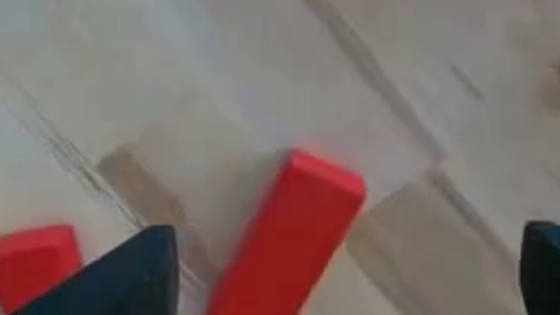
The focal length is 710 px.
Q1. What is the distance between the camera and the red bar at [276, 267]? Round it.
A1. Somewhere near 22 centimeters.

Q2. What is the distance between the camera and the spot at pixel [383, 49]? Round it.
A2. Somewhere near 20 centimeters.

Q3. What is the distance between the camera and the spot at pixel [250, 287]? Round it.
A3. Somewhere near 22 centimeters.

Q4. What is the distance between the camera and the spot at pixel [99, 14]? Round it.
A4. Somewhere near 20 centimeters.

